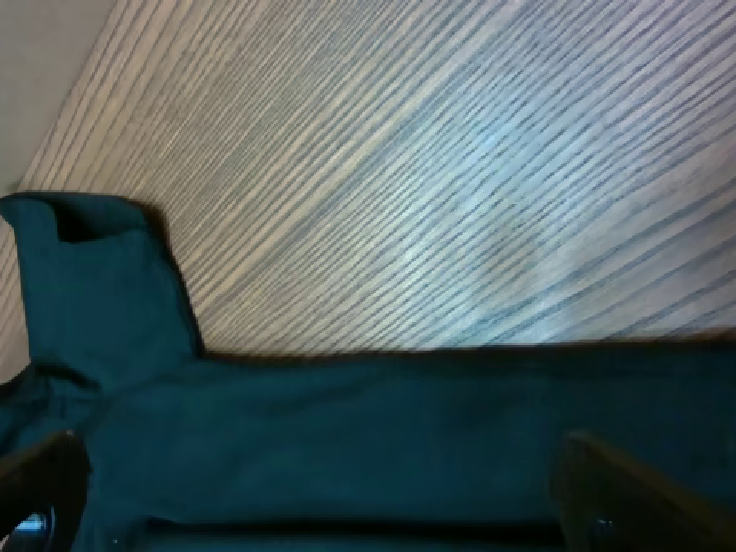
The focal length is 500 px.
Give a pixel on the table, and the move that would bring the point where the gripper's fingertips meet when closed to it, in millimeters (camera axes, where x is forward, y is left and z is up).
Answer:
[506, 169], offset (103, -63, 76)

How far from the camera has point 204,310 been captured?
0.276 metres

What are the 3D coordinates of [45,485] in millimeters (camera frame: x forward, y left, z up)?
(76, 53, -34)

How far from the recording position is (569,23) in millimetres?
180

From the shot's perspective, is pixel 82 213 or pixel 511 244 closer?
pixel 511 244

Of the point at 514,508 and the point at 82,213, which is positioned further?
the point at 82,213

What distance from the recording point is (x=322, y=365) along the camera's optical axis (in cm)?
24.7

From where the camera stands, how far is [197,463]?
294 millimetres

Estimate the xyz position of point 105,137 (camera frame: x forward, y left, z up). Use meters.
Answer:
(0.285, 0.159, 0.084)

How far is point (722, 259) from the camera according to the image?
6.91 inches

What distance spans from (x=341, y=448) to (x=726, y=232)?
18.2cm

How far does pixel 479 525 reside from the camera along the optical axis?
22.9 centimetres

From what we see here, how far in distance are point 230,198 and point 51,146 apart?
153 millimetres

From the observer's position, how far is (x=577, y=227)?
0.191m

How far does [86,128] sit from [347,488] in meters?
0.260

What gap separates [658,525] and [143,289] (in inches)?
10.84

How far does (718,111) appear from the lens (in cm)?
16.9

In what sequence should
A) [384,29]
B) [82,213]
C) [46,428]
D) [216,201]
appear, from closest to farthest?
[384,29] → [216,201] → [82,213] → [46,428]
